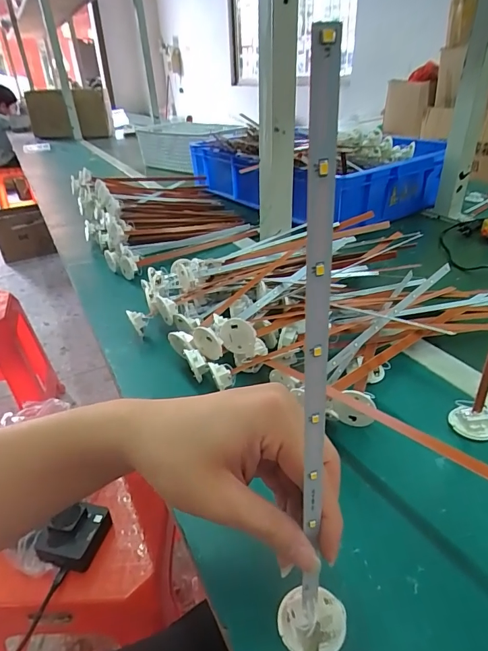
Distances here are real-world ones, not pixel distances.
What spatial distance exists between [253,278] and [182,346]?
14.6 cm

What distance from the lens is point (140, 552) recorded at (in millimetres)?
574

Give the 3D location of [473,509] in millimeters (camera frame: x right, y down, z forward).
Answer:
(168, 135, 305)

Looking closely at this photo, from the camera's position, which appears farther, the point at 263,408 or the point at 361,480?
the point at 361,480

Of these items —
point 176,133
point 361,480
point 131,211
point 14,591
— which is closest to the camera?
point 361,480

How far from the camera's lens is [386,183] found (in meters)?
0.815

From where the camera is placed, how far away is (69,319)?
2.222 meters

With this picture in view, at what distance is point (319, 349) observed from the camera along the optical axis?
0.523 feet

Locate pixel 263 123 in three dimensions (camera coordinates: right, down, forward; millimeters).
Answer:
(29, -290, 599)

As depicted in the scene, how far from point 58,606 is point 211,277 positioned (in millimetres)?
464

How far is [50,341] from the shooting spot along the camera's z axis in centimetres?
208.6

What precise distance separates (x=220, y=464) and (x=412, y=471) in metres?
0.205

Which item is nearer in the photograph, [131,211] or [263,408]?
[263,408]

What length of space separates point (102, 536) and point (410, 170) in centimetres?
83.3

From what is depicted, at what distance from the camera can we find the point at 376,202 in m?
0.839

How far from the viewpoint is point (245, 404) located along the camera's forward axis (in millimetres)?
211

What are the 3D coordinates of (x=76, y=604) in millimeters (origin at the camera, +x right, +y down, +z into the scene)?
(-214, 357, 533)

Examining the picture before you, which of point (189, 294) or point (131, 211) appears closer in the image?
point (189, 294)

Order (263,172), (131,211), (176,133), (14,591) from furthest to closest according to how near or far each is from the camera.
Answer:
(176,133) > (131,211) > (263,172) > (14,591)

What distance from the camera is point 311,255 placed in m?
0.139

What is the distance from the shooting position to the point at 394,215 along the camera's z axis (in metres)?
0.908

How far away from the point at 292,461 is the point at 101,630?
20.18 inches

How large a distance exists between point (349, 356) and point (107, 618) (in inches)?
18.50
